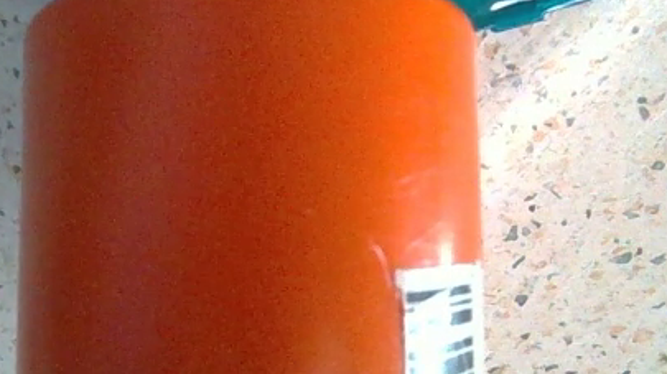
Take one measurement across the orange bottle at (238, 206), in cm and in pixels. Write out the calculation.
Physical size ≈ 4.5 cm
Endpoints: (23, 206), (478, 206)
Size in pixels = 478 − 23 = 455 px
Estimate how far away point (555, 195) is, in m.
0.135
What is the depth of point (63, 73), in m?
0.058
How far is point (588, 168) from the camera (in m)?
0.132
